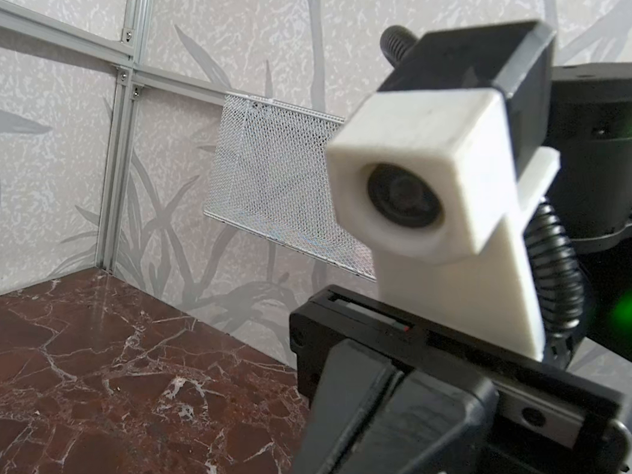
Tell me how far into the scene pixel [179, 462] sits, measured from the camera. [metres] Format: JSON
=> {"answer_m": 0.409}
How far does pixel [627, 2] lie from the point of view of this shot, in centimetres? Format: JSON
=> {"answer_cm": 60.2}
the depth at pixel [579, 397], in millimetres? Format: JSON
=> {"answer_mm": 124}
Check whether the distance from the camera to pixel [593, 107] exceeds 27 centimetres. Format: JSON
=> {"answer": false}
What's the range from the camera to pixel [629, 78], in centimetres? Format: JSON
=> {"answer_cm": 15.9}
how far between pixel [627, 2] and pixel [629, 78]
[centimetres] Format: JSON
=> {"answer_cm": 55.3}
